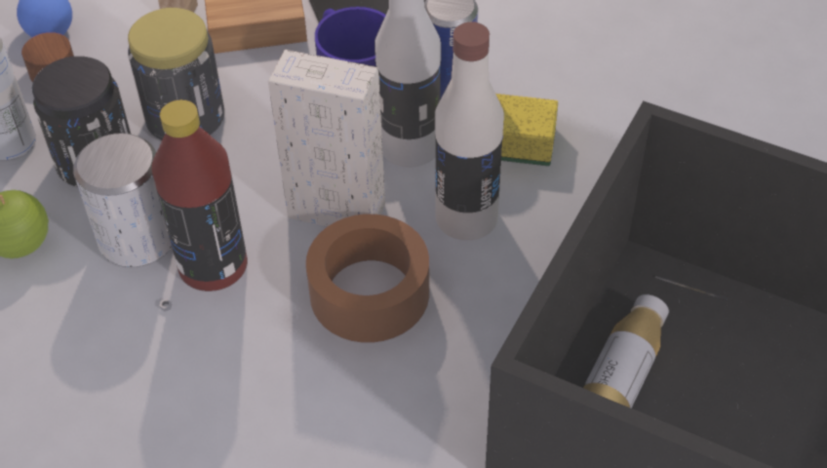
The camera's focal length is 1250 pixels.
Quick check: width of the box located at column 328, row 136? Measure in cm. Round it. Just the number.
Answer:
9
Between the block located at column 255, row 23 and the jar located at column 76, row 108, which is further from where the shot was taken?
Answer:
block
